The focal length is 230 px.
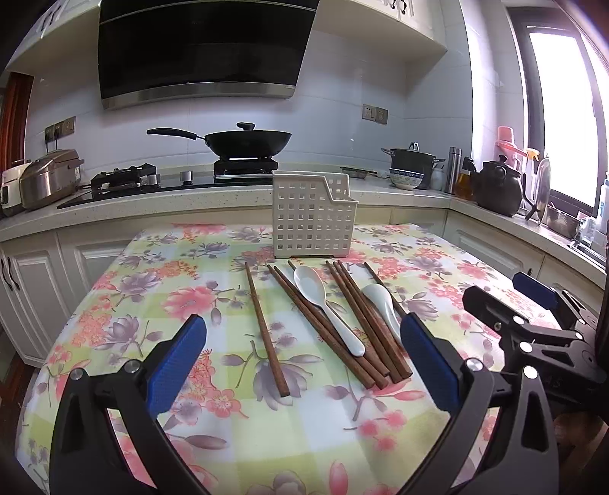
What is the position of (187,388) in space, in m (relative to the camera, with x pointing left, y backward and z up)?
(0.103, -0.164, -0.123)

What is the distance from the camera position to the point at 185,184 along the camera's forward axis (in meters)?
0.57

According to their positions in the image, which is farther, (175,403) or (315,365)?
(315,365)

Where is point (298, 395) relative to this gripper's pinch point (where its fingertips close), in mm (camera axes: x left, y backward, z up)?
(4, -44, -90)

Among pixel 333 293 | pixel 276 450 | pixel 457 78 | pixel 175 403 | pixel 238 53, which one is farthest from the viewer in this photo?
pixel 457 78

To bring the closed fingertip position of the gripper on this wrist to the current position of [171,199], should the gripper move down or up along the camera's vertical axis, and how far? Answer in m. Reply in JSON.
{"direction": "up", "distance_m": 0.150}

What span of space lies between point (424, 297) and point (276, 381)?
0.25m

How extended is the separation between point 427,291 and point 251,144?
63.3 cm

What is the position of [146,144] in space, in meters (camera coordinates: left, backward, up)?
(0.733, -0.838, 0.497)

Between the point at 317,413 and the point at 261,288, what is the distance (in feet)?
0.66

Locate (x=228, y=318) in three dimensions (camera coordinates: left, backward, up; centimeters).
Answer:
(8.9, -26.2, -8.0)

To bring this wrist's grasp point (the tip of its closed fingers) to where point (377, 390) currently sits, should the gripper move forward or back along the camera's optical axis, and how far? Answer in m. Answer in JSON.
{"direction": "forward", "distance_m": 0.049}

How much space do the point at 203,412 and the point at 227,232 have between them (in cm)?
43.1

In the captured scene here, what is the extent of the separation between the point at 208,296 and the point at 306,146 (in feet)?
3.31

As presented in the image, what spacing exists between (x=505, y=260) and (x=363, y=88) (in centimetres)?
110.5

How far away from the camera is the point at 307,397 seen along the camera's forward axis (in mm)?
173

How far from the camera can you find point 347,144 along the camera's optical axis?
1.17 metres

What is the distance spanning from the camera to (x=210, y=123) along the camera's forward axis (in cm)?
91.0

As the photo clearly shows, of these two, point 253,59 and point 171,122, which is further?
point 171,122

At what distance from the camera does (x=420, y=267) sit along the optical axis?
0.42 metres

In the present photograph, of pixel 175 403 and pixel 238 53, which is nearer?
pixel 175 403

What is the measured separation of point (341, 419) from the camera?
0.15m

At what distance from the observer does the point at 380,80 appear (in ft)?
3.45

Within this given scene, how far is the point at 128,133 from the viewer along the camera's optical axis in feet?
2.54

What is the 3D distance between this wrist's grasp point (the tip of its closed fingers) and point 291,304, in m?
0.17

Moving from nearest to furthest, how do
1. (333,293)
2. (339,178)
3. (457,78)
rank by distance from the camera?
(333,293) → (339,178) → (457,78)

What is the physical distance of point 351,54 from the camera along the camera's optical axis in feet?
3.10
